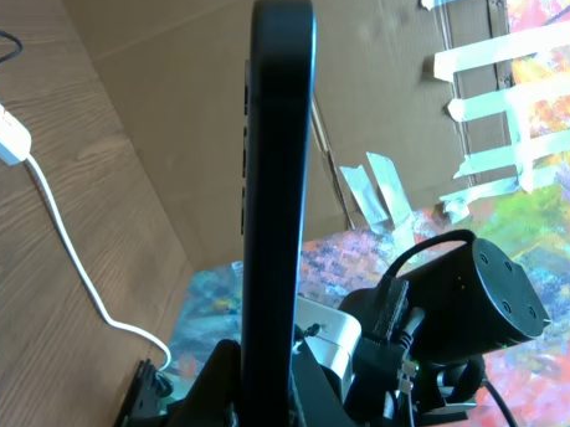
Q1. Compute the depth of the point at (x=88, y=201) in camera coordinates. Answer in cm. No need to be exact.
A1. 70 centimetres

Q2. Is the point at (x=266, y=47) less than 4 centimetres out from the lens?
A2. nope

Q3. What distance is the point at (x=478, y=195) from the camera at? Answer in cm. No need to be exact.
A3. 104 centimetres

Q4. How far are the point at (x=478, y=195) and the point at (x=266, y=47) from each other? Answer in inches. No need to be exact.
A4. 43 inches

